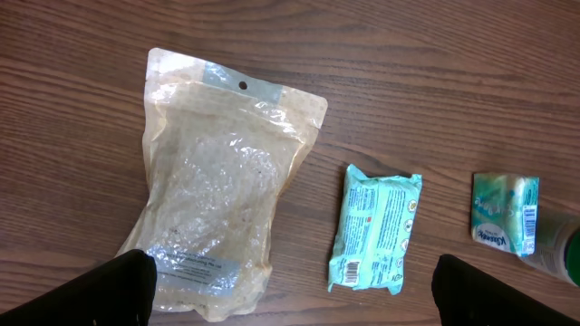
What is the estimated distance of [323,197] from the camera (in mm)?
300

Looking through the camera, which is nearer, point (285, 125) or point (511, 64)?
point (285, 125)

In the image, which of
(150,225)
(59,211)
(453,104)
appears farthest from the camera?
(453,104)

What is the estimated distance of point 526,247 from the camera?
27.5 centimetres

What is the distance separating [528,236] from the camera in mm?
276

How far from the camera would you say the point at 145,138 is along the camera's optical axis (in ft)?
0.814

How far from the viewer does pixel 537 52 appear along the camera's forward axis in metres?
0.321

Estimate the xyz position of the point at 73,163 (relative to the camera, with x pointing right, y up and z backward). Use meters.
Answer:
(-0.196, 0.000, -0.264)

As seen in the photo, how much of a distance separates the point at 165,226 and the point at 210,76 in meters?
0.133

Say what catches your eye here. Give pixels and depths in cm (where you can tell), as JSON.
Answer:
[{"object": "teal packet", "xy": [376, 229], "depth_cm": 28.6}, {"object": "clear pouch", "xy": [217, 208]}, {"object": "small green carton", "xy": [504, 213], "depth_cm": 28.5}]

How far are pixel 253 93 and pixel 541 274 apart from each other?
1.280 ft

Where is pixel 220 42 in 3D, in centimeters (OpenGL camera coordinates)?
(-6.6, 11.4, -27.4)

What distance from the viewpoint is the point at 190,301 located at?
0.846 ft

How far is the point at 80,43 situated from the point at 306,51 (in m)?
0.204

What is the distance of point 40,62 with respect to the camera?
25.4 centimetres

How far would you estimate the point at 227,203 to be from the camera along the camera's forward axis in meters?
0.253

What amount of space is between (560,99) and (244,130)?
355 millimetres

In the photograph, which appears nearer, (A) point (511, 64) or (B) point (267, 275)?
(B) point (267, 275)
